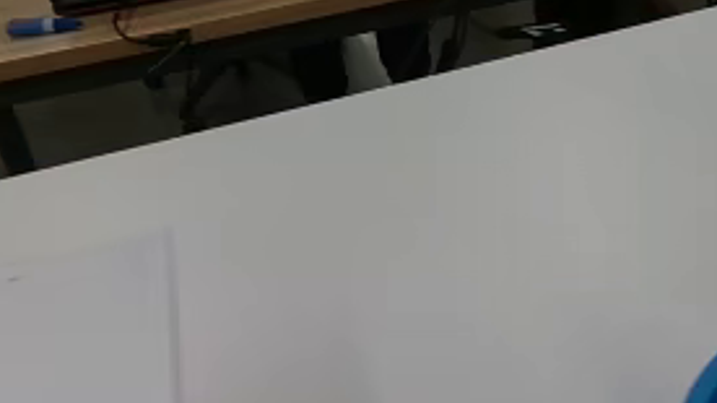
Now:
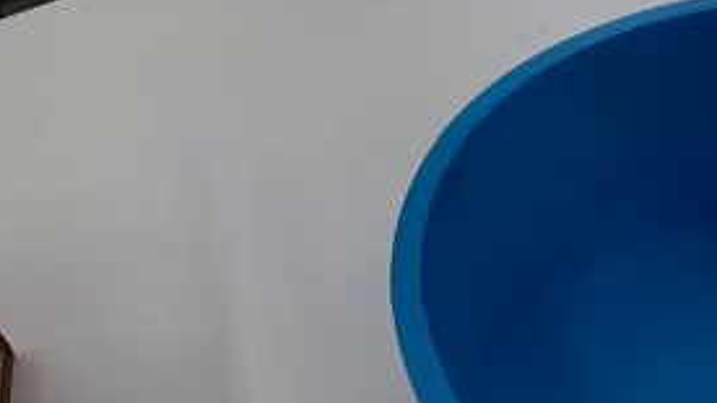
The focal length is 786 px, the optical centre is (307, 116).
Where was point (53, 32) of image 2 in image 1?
[178, 173]
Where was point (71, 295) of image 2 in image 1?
out of view
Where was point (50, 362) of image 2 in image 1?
out of view
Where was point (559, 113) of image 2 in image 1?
out of view
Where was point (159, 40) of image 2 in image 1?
[288, 196]
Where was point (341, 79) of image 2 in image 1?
[475, 262]
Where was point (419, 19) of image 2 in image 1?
[536, 212]
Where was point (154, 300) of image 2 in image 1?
out of view
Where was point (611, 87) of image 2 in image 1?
out of view
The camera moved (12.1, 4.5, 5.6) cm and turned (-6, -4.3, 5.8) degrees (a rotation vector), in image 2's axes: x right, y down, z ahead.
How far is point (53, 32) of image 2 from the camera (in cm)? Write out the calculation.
Same point in image 1: (178, 173)
Lens distortion: small
Corrected for the turn = (178, 173) rotated by (6, 4.3, -5.8) degrees = (240, 100)
Disparity in x = 240 - 53 = 187 px
Pixels from centre = 240 - 307 = -67 px
Depth = (focal length * move right - pixels from centre * move ahead) / disparity = (786 * 12.1 - (-67) * 5.6) / 187 = (9510.6 - (-375.2)) / 187 = 9885.8 / 187 = 52.9 cm
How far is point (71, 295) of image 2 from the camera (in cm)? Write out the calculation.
Same point in image 1: out of view, so can't triangulate
Depth ~ 33.9 cm
